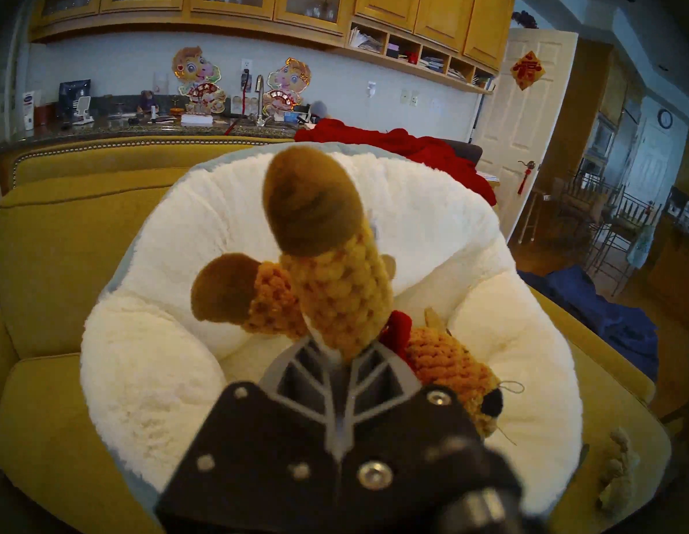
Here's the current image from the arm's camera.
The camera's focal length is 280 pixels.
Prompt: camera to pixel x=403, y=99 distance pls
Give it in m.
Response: 2.092

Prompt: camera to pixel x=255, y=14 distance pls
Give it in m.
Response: 1.175

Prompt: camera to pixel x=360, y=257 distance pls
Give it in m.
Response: 0.087

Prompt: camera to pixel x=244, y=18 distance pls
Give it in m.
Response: 1.178

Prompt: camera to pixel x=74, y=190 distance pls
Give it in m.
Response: 0.410

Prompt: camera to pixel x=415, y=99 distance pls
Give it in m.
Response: 2.133

